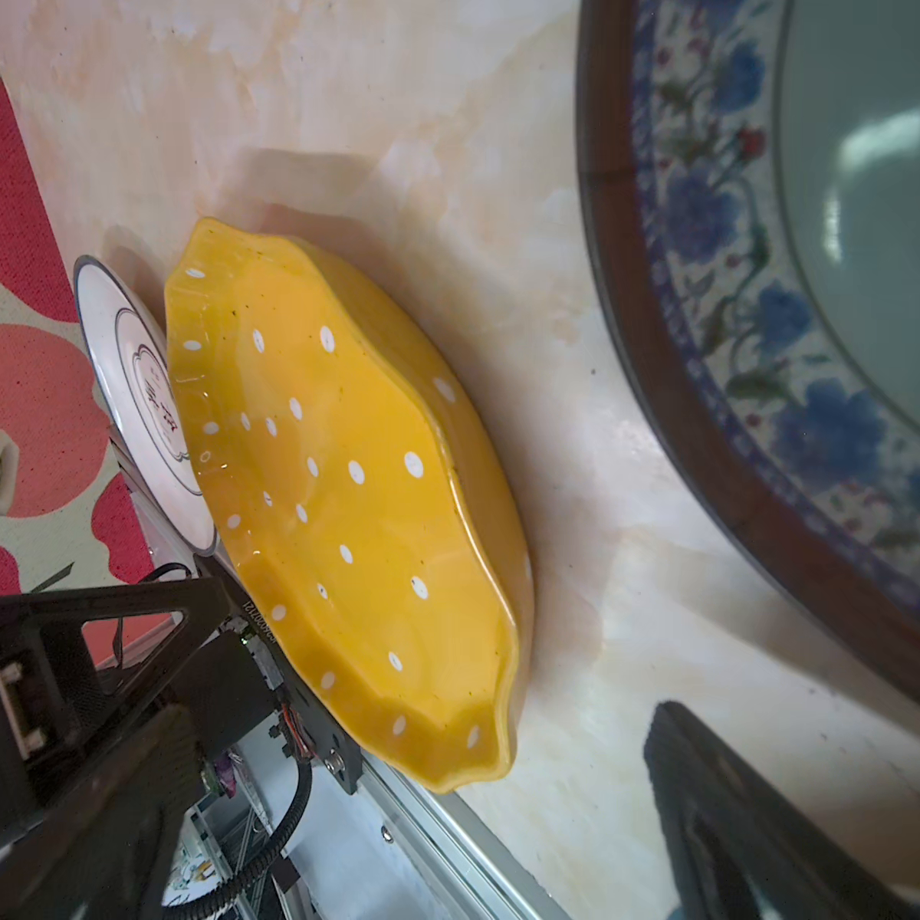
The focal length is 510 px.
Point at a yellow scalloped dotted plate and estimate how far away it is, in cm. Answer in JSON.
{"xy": [352, 481], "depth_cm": 17.6}
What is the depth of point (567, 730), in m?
0.155
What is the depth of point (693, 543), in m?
0.103
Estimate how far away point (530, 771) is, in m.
0.179
